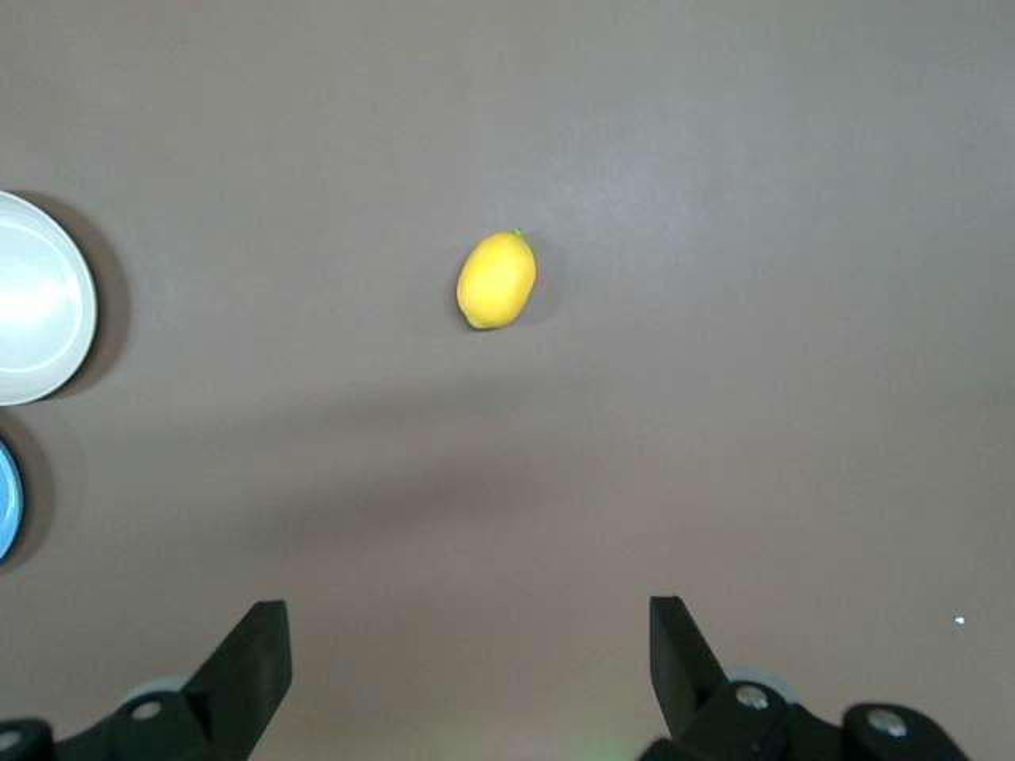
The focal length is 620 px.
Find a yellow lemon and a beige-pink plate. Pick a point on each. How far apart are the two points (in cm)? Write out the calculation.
Yellow lemon: at (497, 282), depth ≈ 51.4 cm
Beige-pink plate: at (34, 298), depth ≈ 56.5 cm
Difference in the image plane ≈ 43.2 cm
Depth difference = 56.5 - 51.4 = 5.1 cm
Distance = √(difference in the image plane² + depth difference²) = √(43.2² + 5.1²) = 43.5 cm
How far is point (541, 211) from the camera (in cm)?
55.3
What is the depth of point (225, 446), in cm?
59.8
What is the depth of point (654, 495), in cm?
60.0
